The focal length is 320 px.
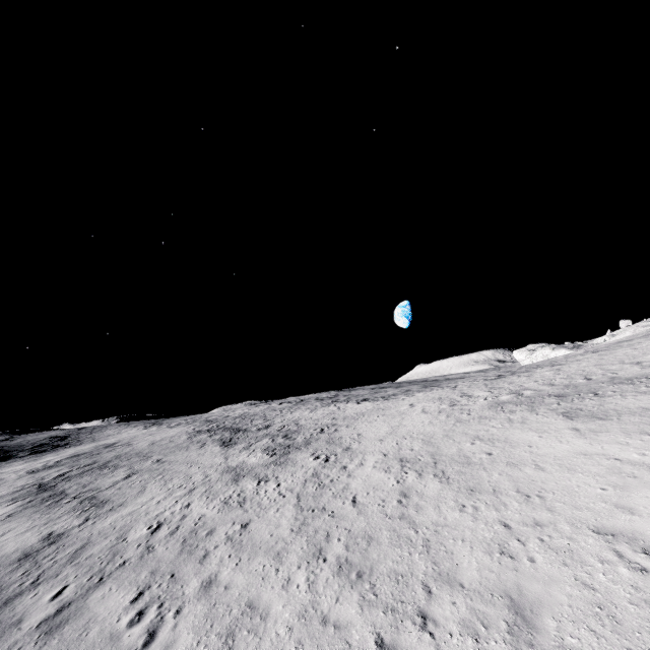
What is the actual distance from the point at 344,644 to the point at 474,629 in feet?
9.06

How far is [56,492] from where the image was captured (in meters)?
24.5

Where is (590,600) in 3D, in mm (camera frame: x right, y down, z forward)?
(5226, 5425, 6395)

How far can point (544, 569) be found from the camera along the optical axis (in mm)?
7406

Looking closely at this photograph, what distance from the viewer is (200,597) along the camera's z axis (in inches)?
383

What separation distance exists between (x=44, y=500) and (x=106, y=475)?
14.2 feet

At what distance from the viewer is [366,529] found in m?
11.0

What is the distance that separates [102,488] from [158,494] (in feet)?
23.4

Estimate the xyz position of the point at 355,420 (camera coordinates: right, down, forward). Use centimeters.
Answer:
(272, 843, 2855)

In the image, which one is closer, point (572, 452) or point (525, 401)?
point (572, 452)

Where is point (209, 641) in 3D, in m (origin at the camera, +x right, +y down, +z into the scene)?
(-2.86, 7.86, 8.07)

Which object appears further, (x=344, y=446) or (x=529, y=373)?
(x=529, y=373)

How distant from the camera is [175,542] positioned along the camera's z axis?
13.3 meters

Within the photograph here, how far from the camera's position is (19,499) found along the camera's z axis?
24156mm

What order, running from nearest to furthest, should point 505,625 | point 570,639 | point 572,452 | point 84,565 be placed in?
point 570,639 → point 505,625 → point 572,452 → point 84,565

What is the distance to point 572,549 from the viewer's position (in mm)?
7691

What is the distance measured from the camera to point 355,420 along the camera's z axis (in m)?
28.5

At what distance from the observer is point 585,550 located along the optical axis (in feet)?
24.7

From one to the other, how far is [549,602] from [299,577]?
20.7 feet

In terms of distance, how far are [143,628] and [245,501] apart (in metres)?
6.92

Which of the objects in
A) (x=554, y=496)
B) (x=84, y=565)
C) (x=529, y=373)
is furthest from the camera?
(x=529, y=373)

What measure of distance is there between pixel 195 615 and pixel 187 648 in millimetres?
1033

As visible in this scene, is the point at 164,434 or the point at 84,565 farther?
the point at 164,434
